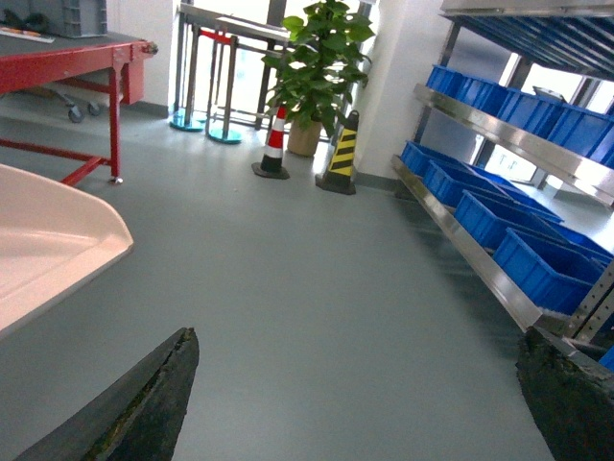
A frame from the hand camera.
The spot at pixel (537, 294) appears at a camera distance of 1.53 m.
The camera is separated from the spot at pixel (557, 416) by 0.08 m.
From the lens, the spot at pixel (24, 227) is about 0.28 m away.
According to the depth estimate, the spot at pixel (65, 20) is 1.83 m from the camera.
